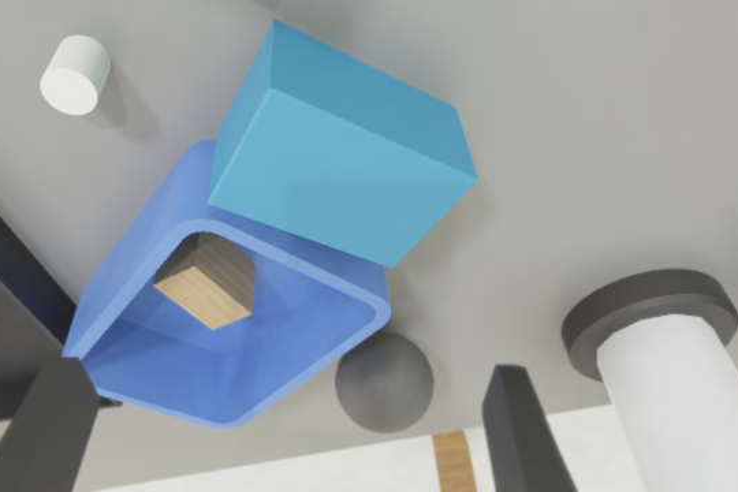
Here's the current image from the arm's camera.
**Question:** In which lateral direction, left or right, does the block at (208, 279) sit relative to the gripper?
**Answer:** left

**Question:** How far do the arm's fingertips sit from the cap at (75, 75) (centimetres)? No need to be exact.
**Answer:** 14 cm

**Question:** In 3D, how far are the fingertips from the ball at (384, 383) (centimetres)? No need to be exact.
**Answer:** 21 cm

**Question:** Determine how far the end effector tips are from the block at (338, 151). Give it in centimetres. No need to be exact.
**Answer:** 10 cm

**Question:** Quick one: fingertip distance to the tray at (239, 353) (centimetres)? No need to be exact.
**Answer:** 26 cm

**Question:** For alignment with the surface at (611, 212), is a rightward move of the end effector required?
**Answer:** yes

